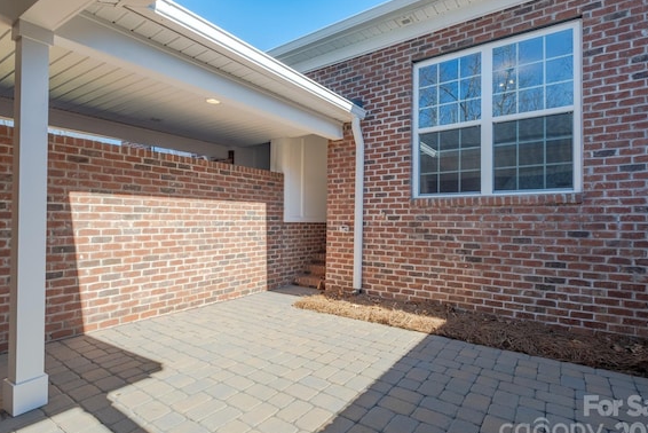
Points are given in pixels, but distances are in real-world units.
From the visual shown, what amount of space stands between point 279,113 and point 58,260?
2905mm

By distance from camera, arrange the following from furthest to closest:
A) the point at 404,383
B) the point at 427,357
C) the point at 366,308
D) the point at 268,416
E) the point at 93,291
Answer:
the point at 366,308 → the point at 93,291 → the point at 427,357 → the point at 404,383 → the point at 268,416

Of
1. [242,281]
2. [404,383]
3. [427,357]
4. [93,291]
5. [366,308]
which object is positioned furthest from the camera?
[242,281]

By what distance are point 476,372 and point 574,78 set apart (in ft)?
11.0

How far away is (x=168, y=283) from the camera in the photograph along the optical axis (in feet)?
15.3

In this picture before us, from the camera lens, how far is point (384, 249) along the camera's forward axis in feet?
17.0

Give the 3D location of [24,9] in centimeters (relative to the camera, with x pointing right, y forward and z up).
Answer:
(-187, 226, 130)

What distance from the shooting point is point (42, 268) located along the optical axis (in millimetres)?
2428

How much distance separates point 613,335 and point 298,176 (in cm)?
506

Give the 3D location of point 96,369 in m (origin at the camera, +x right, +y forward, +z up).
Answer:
(-1.90, 2.99, -1.28)

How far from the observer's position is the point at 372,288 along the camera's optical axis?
17.3ft

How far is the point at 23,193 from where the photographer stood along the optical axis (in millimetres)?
2326

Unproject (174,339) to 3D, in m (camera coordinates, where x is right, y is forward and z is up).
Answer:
(-1.56, 3.71, -1.29)

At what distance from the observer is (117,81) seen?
150 inches

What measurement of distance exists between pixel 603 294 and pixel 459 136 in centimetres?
243

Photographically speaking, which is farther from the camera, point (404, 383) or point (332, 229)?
point (332, 229)

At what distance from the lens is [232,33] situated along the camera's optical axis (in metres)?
3.33

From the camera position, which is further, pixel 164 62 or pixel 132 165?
pixel 132 165

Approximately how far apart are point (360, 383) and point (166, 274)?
10.0ft

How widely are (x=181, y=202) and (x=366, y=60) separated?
11.5ft

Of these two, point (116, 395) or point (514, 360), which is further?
point (514, 360)

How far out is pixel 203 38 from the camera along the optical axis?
3111 millimetres

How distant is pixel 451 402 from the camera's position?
244cm
